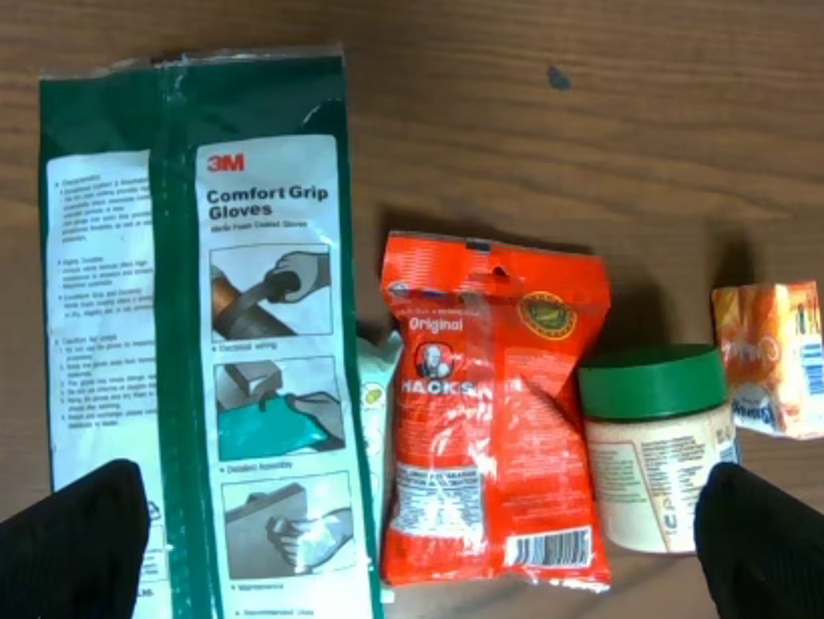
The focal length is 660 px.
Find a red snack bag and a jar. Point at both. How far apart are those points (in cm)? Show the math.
Red snack bag: pixel (499, 306), depth ≈ 30.2 cm
Jar: pixel (656, 398), depth ≈ 28.0 cm
Difference in the image plane ≈ 7.5 cm
Depth difference = 30.2 − 28.0 = 2.2 cm
Total distance = √(difference in the image plane² + depth difference²) = √(7.5² + 2.2²) = 7.8 cm
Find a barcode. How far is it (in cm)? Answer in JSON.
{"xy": [539, 549], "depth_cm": 29.5}
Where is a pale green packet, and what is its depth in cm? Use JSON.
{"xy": [378, 358], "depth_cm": 29.1}
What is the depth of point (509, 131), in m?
0.343
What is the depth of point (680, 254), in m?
0.357
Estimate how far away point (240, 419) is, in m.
0.263
